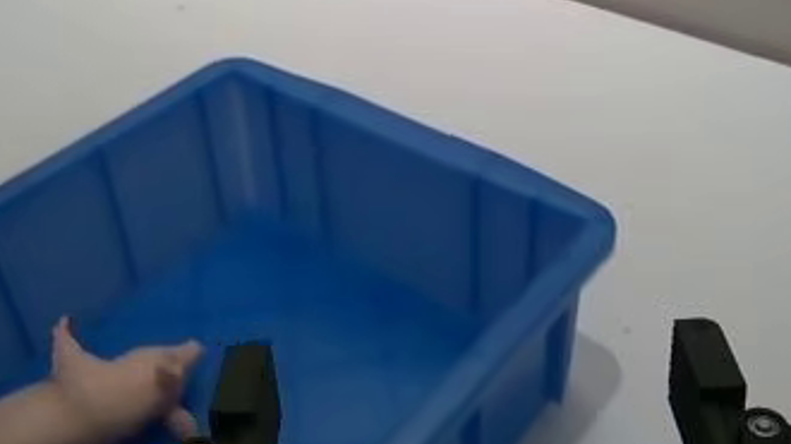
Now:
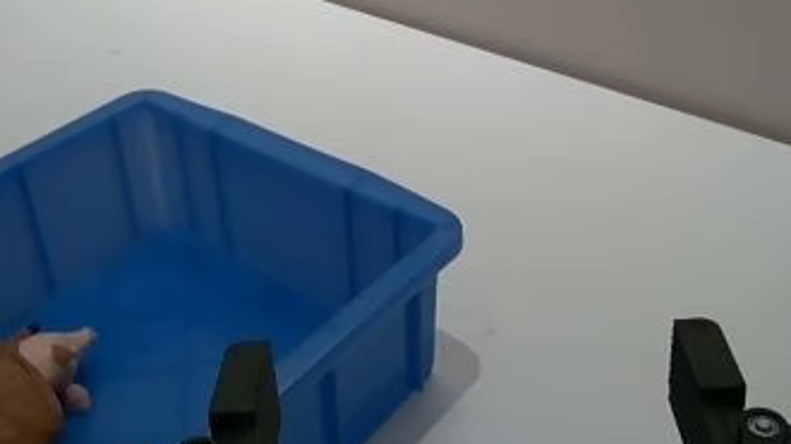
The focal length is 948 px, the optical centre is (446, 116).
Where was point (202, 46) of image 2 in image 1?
[276, 3]
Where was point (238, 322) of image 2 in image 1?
[345, 320]
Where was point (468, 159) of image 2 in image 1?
[580, 129]
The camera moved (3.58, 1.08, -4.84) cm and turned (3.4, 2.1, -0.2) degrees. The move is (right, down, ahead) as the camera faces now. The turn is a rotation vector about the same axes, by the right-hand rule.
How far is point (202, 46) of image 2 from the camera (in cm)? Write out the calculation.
Same point in image 1: (276, 3)
Lens distortion: small
Without the rotation = (276, 3) rotated by (-3.4, -2.1, 0.2) degrees = (241, 58)
Shift in x = 241 - 202 = 39 px
Pixels from centre = 241 - 446 = -205 px
Depth = (focal length * move right - pixels from centre * move ahead) / shift = (948 * 3.58 - (-205) * (-4.84)) / 39 = (3393.84 - 992.2) / 39 = 2401.64 / 39 = 61.6 cm
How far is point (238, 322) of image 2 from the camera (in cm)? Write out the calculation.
Same point in image 1: (345, 320)
Lens distortion: small
Without the rotation = (345, 320) rotated by (-3.4, -2.1, 0.2) degrees = (307, 380)
Shift in x = 307 - 238 = 69 px
Pixels from centre = 307 - 446 = -139 px
Depth = (focal length * move right - pixels from centre * move ahead) / shift = (948 * 3.58 - (-139) * (-4.84)) / 69 = (3393.84 - 672.76) / 69 = 2721.08 / 69 = 39.4 cm
